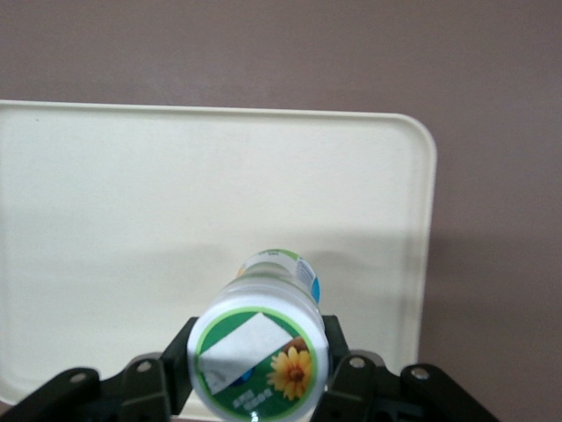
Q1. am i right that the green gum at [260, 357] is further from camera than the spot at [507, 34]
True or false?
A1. false

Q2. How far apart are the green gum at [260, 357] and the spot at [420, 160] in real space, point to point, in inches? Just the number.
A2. 8.5

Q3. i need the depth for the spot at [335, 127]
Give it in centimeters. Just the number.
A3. 27.6

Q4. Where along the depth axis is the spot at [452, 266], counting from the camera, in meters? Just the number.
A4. 0.286

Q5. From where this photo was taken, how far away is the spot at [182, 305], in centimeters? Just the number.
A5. 30.0

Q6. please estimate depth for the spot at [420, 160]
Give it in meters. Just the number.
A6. 0.275

